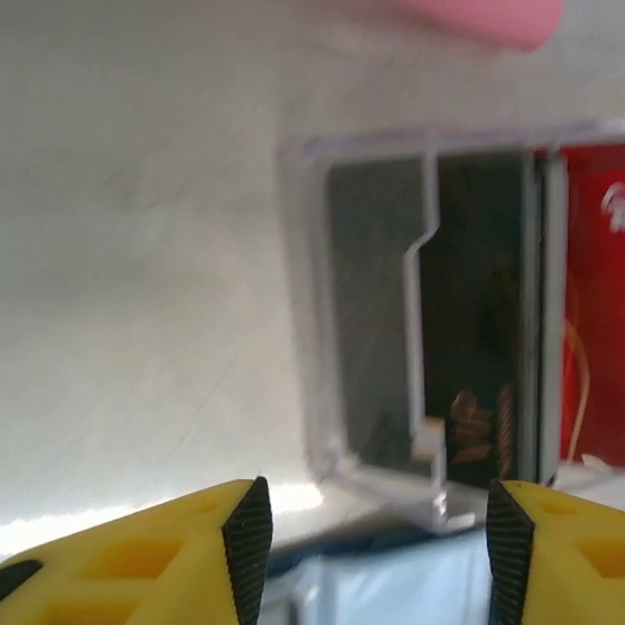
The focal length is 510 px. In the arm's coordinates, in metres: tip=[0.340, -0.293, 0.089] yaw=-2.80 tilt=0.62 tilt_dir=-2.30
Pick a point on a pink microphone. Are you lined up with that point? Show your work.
Pink microphone: at (522, 25)
Going straight down, the gripper lands at: (252, 399)
Offset right in the image ≈ 0.079 m
Offset up in the image ≈ 0.110 m
Image right, in the arm's axes = (cos(yaw), sin(yaw)) = (cos(-2.80), sin(-2.80)) = (-0.942, -0.335)
Image up, in the arm's axes = (-sin(yaw), cos(yaw)) = (0.335, -0.942)
Move = offset right · image right + offset up · image up = 0.079 · (-0.942, -0.335) + 0.110 · (0.335, -0.942) = (-0.038, -0.130) m
Goal = tip + move = (0.340, -0.293) + (-0.038, -0.130) = (0.302, -0.423) m
Distance to move = √((-0.038)² + (-0.130)²) = 0.135 m
Lined up (within 0.02 m)? 0.135 ≥ 0.02, so no
